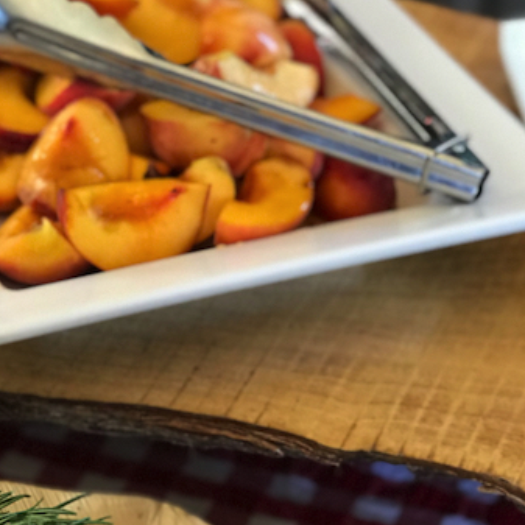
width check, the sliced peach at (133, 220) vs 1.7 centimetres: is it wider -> Yes.
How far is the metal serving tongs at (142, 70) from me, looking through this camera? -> 72.2 centimetres.
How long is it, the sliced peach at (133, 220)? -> 5.7 centimetres.
